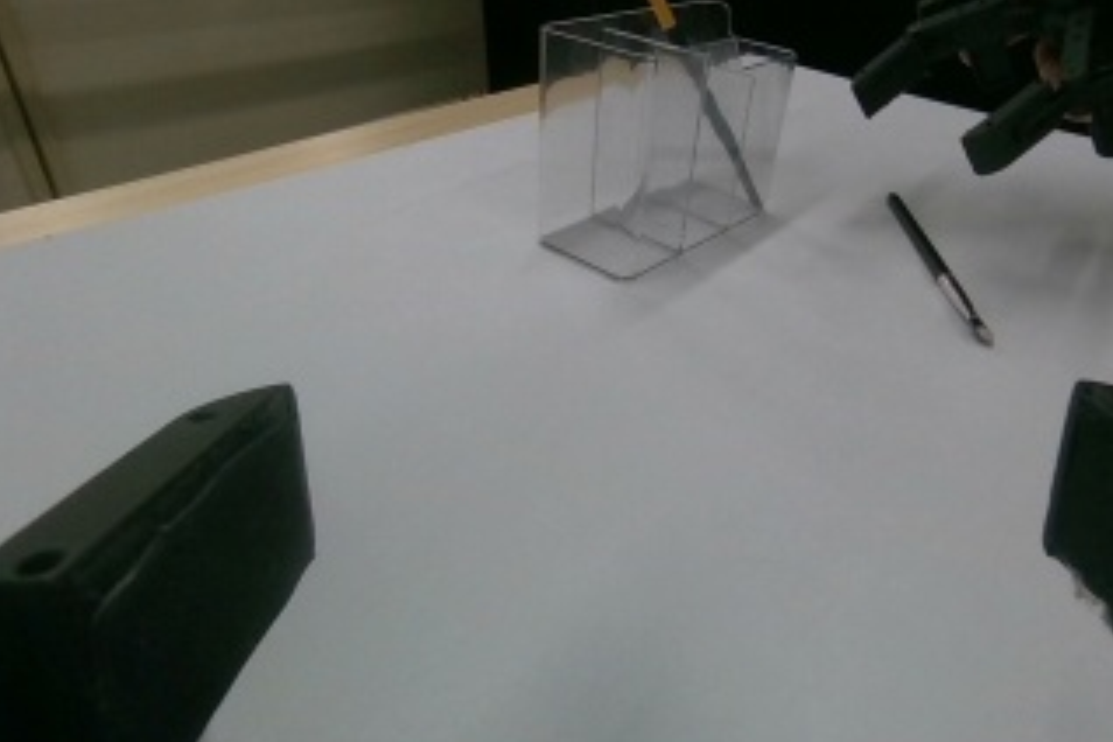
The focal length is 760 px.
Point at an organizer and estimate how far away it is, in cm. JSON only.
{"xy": [666, 134], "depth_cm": 31.8}
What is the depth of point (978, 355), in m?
0.320
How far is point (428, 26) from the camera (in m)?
1.763
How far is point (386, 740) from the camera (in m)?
0.169
